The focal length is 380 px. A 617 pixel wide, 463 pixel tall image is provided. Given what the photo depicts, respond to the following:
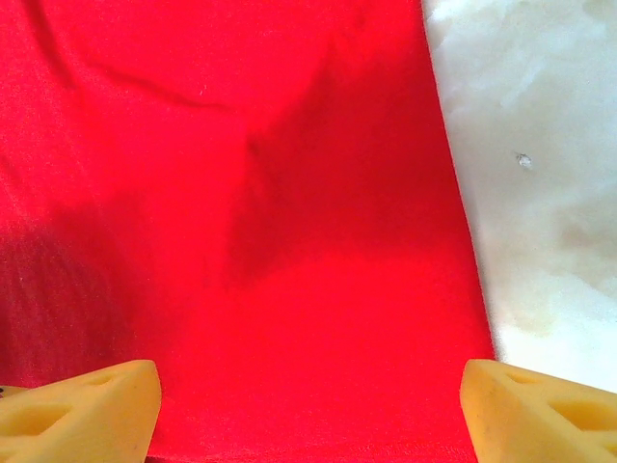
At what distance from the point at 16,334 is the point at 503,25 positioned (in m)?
0.38

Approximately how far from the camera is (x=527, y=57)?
141 mm

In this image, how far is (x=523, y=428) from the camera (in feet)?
0.23

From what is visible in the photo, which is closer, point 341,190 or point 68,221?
point 341,190

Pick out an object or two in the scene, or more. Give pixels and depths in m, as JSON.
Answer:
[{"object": "table", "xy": [539, 145], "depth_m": 0.140}, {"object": "cloth", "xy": [241, 194], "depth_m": 0.199}]

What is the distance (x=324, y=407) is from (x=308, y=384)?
1.3 centimetres

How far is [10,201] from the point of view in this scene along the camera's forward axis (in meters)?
0.29

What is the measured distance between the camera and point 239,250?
20.1cm

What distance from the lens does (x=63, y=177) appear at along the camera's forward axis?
26.4cm

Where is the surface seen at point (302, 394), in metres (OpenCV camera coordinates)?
(-0.003, 0.075, 0.180)

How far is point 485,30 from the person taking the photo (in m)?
0.15

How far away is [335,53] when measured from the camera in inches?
6.91

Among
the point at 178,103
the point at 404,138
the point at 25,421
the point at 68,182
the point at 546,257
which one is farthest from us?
the point at 68,182

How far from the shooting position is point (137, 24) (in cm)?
23.2

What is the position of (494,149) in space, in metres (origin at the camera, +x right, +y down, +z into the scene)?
(0.072, -0.033, 0.147)

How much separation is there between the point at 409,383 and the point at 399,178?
0.09 metres

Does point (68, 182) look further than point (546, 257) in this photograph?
Yes

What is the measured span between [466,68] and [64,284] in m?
0.29
